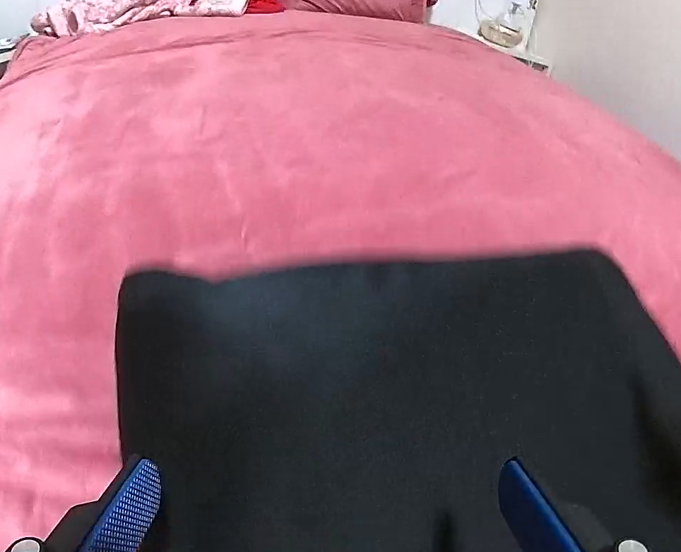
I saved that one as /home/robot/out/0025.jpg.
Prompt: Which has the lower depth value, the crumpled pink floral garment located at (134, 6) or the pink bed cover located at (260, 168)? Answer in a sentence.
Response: It looks like the pink bed cover is nearer.

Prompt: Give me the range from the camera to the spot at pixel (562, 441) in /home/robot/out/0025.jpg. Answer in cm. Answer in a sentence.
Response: The spot at pixel (562, 441) in /home/robot/out/0025.jpg sits about 18.5 centimeters away.

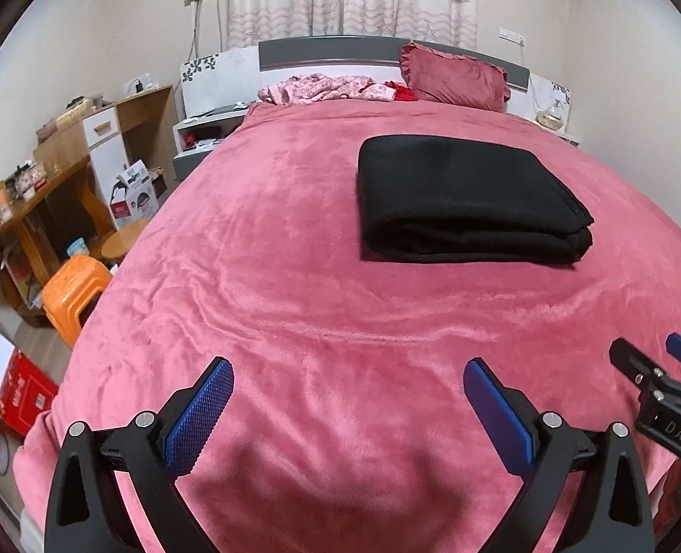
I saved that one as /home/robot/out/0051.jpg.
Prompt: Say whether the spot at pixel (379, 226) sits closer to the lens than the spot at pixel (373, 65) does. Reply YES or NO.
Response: YES

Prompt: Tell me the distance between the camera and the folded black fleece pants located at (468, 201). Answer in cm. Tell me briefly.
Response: Looks like 24.6 centimeters.

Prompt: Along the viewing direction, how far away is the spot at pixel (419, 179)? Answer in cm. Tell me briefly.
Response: Approximately 27.6 centimeters.

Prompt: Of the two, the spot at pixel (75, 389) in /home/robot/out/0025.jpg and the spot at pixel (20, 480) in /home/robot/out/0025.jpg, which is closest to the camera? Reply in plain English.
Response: The spot at pixel (20, 480) in /home/robot/out/0025.jpg, by the look of it.

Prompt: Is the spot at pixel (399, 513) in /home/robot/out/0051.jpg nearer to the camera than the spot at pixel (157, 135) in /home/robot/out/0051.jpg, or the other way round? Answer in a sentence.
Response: The spot at pixel (399, 513) in /home/robot/out/0051.jpg is closer.

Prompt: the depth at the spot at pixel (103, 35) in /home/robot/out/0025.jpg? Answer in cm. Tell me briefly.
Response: Approximately 87.2 centimeters.

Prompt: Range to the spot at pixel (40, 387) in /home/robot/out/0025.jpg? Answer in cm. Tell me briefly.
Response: Close to 18.7 centimeters.

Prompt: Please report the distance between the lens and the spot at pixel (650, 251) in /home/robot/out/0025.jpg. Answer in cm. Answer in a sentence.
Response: The camera is 41.8 centimeters from the spot at pixel (650, 251) in /home/robot/out/0025.jpg.

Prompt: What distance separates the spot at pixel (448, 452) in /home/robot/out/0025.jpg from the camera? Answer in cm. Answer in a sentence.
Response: It's roughly 16.9 centimeters from the lens.

